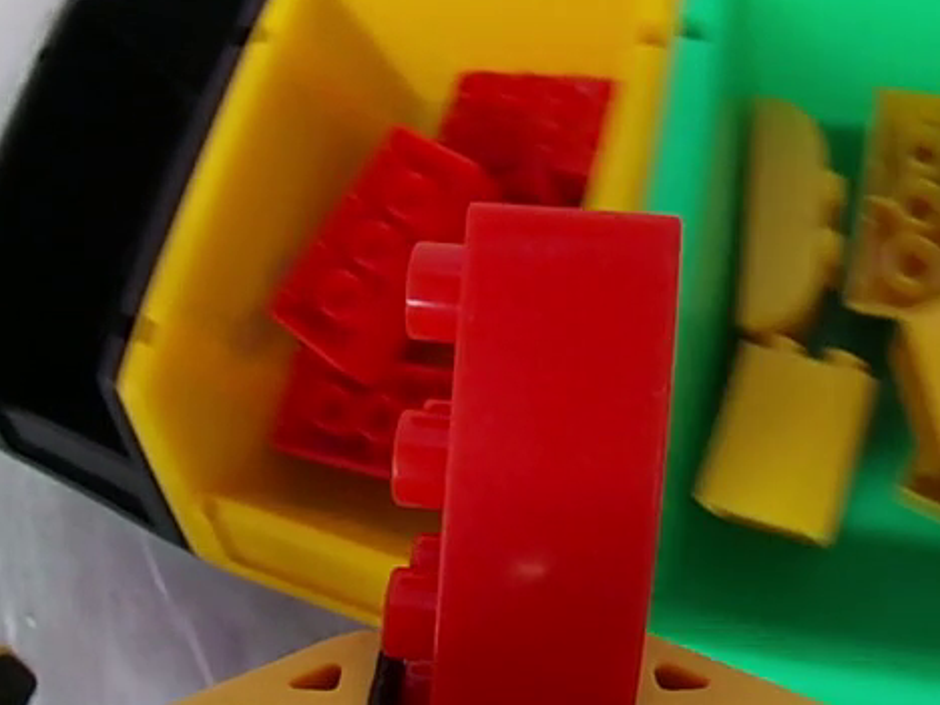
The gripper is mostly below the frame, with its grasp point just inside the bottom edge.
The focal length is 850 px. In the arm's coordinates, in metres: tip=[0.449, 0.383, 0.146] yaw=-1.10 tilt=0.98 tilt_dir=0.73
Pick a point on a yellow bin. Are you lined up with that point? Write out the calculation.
Yellow bin: at (471, 5)
Spot straight below the gripper: (510, 669)
Offset right in the image: about -0.033 m
Offset up in the image: about 0.167 m
Image right, in the arm's axes = (cos(yaw), sin(yaw)) = (cos(-1.10), sin(-1.10)) = (0.454, -0.891)
Image up, in the arm's axes = (-sin(yaw), cos(yaw)) = (0.891, 0.454)
Move = offset right * image right + offset up * image up = -0.033 * (0.454, -0.891) + 0.167 * (0.891, 0.454) = (0.134, 0.105) m
New position = tip + move = (0.449, 0.383) + (0.134, 0.105) = (0.583, 0.488) m
Distance to move = sqrt(0.134^2 + 0.105^2) = 0.170 m
Lined up (within 0.02 m)? 0.170 >= 0.02, so no
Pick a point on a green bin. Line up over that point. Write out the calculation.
Green bin: at (912, 15)
Spot straight below the gripper: (510, 669)
Offset right in the image: about 0.080 m
Offset up in the image: about 0.131 m
Image right, in the arm's axes = (cos(yaw), sin(yaw)) = (cos(-1.10), sin(-1.10)) = (0.454, -0.891)
Image up, in the arm's axes = (-sin(yaw), cos(yaw)) = (0.891, 0.454)
Move = offset right * image right + offset up * image up = 0.080 * (0.454, -0.891) + 0.131 * (0.891, 0.454) = (0.153, -0.012) m
New position = tip + move = (0.449, 0.383) + (0.153, -0.012) = (0.602, 0.371) m
Distance to move = sqrt(0.153^2 + (-0.012)^2) = 0.153 m
Lined up already (within 0.02 m)? 0.153 >= 0.02, so no
